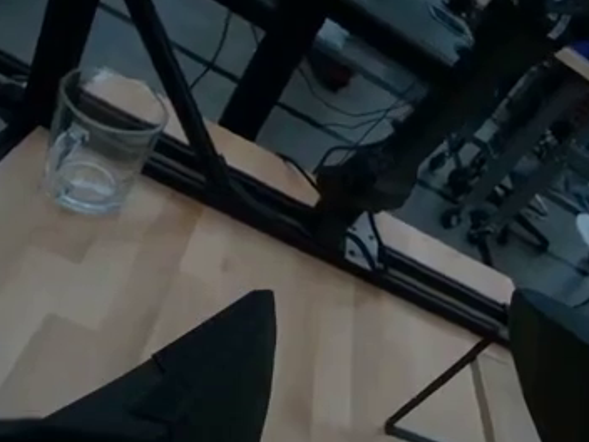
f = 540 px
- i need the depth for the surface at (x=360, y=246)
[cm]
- 73.7 centimetres
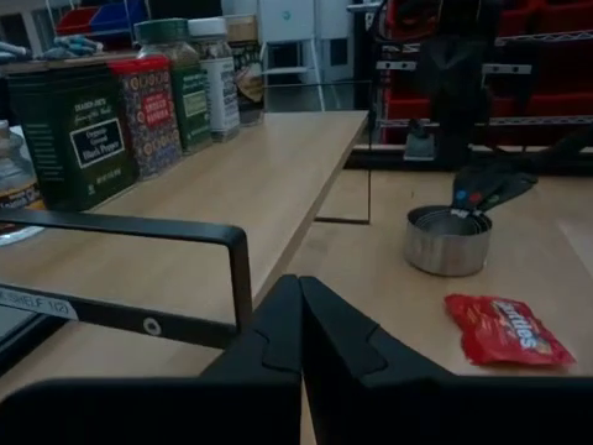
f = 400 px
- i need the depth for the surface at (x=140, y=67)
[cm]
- 26.3 centimetres
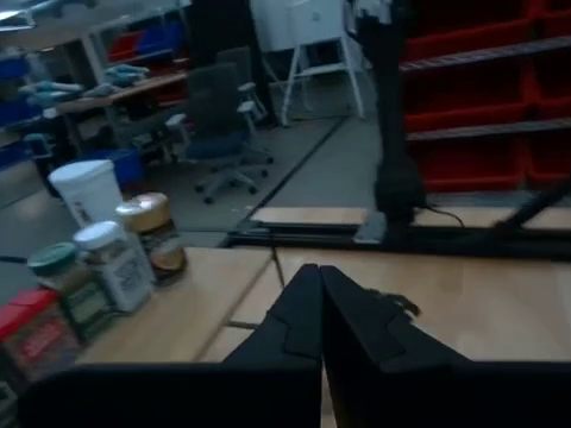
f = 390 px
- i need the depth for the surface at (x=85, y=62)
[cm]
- 571.2 centimetres
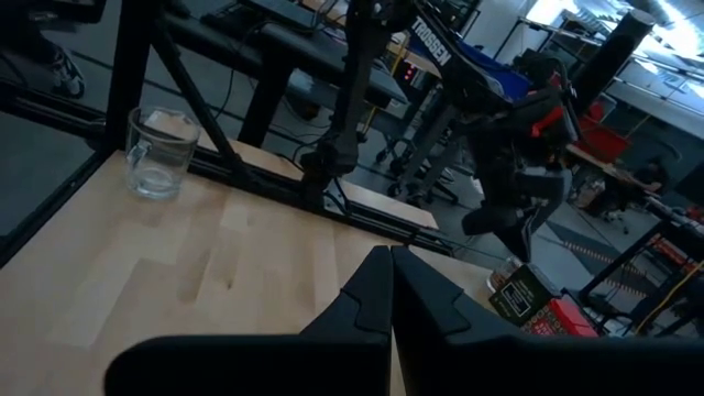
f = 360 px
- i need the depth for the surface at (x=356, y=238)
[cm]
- 76.7 centimetres
